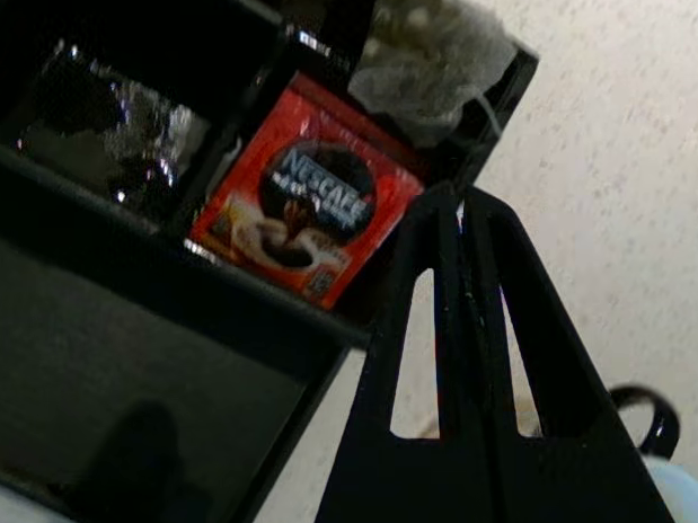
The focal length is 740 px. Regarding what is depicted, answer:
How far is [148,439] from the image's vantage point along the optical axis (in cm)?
30.5

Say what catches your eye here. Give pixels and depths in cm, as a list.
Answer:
- red sachet (311, 207): 28.4 cm
- greyish tea bag (422, 60): 24.3 cm

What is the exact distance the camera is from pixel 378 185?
0.936 ft

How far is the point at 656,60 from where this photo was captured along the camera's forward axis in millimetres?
399

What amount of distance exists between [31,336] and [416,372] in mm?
165

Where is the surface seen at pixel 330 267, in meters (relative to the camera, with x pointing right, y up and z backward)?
(-0.007, -0.002, -0.287)

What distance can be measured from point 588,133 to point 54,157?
10.20 inches

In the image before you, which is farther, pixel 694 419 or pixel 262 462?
pixel 694 419

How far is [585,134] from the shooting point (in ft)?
1.246

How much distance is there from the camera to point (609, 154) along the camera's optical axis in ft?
1.260

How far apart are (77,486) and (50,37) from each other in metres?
0.176

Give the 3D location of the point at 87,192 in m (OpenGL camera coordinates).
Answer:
(-0.087, 0.023, -0.249)

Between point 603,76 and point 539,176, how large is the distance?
0.235 ft

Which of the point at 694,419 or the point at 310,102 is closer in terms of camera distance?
the point at 310,102

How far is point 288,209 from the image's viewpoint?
0.930 ft

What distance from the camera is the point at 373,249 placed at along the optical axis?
289 mm

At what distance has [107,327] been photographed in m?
0.303

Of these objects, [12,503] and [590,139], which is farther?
[590,139]
